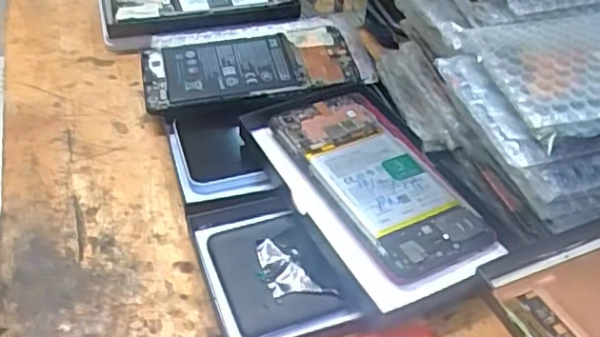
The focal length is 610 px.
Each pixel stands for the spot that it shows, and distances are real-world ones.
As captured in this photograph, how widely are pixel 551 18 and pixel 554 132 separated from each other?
0.079 m

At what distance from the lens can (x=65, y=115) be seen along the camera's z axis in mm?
462

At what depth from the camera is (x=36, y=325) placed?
0.331m

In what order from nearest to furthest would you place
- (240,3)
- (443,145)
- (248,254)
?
(248,254), (443,145), (240,3)

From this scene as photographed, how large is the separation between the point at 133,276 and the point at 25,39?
0.926 feet

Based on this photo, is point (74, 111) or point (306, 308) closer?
point (306, 308)

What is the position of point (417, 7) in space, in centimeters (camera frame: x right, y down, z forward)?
(7.6, -10.5, 40.0)

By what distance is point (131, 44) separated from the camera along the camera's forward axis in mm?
521

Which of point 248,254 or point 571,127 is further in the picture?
point 248,254

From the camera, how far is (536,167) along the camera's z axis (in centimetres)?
31.4

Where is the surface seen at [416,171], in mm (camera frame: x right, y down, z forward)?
(74, 2, 397)

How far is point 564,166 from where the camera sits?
12.30 inches

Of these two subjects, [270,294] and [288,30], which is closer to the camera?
[270,294]

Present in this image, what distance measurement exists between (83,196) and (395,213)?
0.204m

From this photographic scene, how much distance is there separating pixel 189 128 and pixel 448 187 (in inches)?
7.43

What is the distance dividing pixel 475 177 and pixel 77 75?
0.323m

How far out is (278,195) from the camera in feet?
1.308

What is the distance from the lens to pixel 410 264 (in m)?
0.345

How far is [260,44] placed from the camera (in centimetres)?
48.7

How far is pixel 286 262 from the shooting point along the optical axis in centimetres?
36.5

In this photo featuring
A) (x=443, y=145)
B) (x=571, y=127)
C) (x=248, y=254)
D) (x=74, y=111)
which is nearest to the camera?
(x=571, y=127)

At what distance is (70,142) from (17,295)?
13.3 centimetres

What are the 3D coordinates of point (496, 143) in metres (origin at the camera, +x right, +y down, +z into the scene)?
(0.099, -0.013, 0.316)
